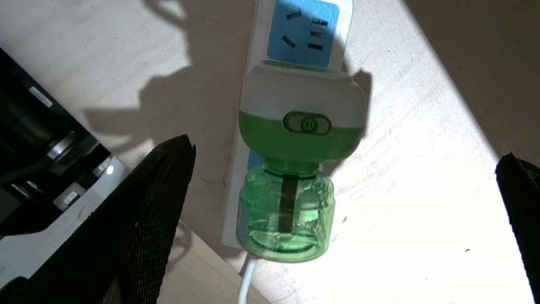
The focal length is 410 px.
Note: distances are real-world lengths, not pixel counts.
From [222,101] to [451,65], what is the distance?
15.9cm

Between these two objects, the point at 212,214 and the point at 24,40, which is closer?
the point at 24,40

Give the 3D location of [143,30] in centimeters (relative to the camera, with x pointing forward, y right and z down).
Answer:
(26.2, -7.5, -7.3)

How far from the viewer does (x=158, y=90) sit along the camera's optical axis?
27.4 cm

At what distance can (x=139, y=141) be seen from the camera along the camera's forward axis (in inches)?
11.21

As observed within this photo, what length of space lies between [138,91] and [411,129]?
0.187 m

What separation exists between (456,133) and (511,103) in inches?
1.85

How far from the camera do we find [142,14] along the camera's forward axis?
0.259m

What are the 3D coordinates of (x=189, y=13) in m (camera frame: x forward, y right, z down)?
(0.260, -0.048, -0.083)

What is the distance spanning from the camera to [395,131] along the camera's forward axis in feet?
0.953

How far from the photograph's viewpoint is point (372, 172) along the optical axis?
30.2cm

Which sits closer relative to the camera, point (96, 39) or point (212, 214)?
point (96, 39)

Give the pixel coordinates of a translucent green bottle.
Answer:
(286,218)

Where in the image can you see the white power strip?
(305, 27)

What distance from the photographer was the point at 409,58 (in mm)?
275

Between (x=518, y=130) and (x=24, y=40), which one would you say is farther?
(x=518, y=130)

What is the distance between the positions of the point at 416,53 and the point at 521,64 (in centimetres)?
8.2

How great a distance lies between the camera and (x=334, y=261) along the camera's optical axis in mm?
331

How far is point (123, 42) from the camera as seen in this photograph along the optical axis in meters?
0.263
